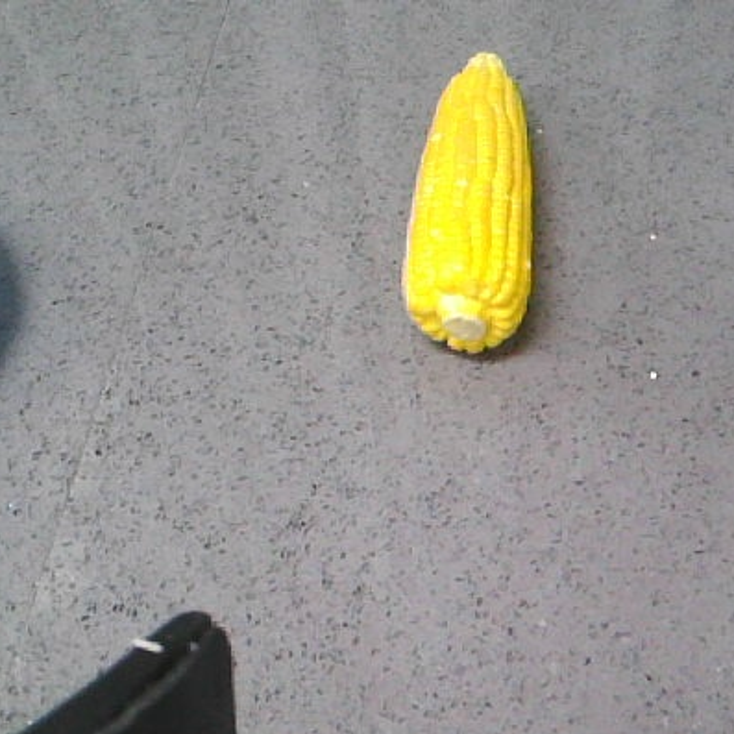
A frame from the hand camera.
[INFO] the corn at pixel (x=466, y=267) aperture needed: 0.05 m
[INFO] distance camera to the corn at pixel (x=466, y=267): 0.35 m
